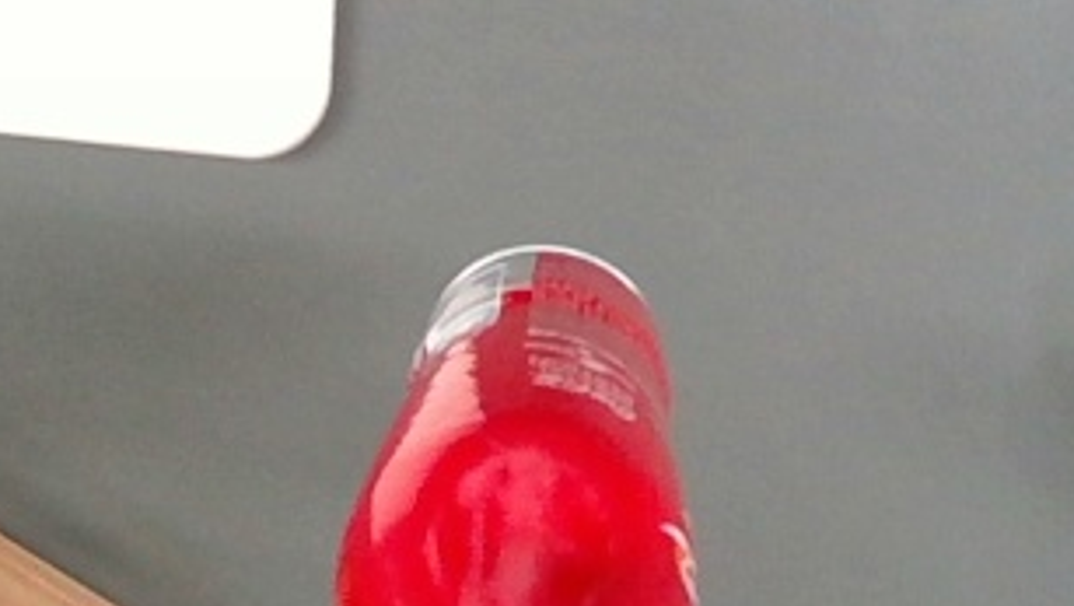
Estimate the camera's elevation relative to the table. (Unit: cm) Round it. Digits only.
56
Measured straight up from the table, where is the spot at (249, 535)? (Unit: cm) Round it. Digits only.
0
